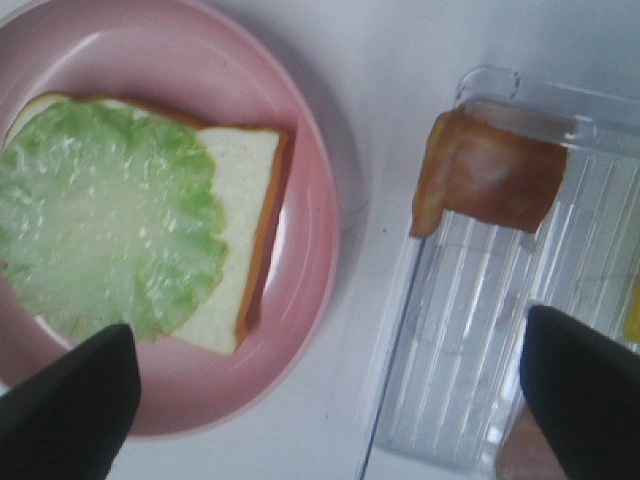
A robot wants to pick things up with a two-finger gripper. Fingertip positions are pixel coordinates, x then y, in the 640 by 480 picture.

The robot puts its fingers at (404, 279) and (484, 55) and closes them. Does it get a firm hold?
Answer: Yes

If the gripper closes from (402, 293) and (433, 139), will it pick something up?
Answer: No

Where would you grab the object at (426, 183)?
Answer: [[383, 160], [477, 178]]

